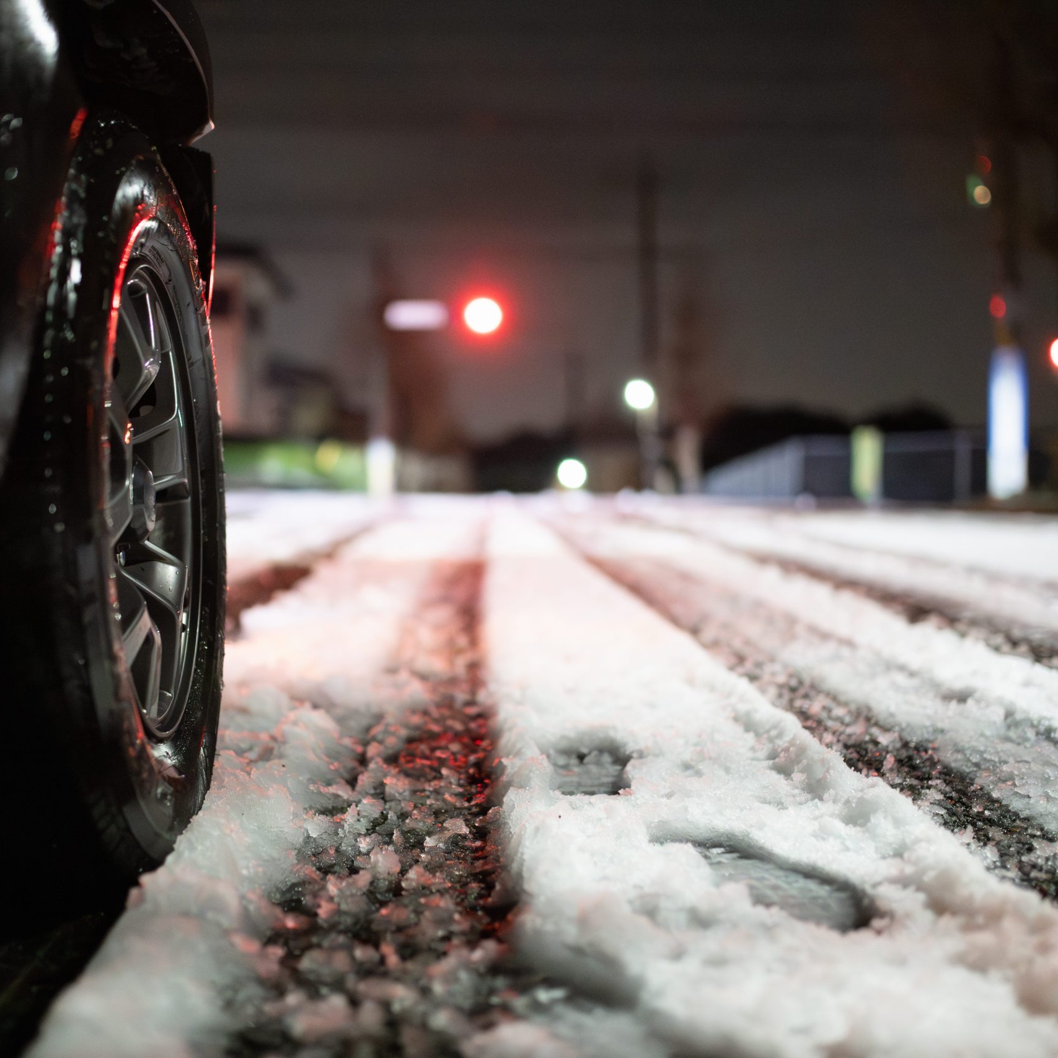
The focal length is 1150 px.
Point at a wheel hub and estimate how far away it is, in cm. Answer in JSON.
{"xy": [154, 498], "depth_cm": 105.9}
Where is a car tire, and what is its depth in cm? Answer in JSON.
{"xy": [72, 579], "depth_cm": 96.8}
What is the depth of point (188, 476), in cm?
107.3
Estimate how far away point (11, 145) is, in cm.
96.6
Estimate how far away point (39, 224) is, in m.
0.968
